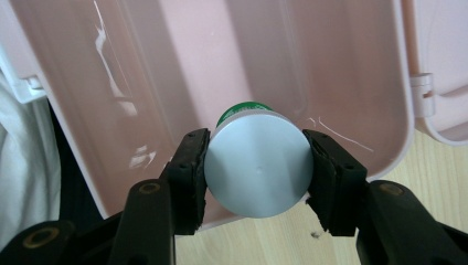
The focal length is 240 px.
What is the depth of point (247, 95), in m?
0.232
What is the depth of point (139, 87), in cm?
22.4
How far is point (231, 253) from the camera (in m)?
0.272
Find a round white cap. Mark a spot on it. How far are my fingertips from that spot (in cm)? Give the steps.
Where the fingertips would meet: at (252, 146), depth ≈ 11.2 cm
Round white cap: at (256, 175), depth ≈ 8.4 cm
Ahead = object depth − fingertip depth = 8.4 − 11.2 = -2.8 cm
Right of the fingertips ≈ -0.1 cm
Down from the fingertips ≈ 0.8 cm
Distance = √(ahead² + right² + down²) = √((-2.8)² + (-0.1)² + 0.8²) = 2.9 cm
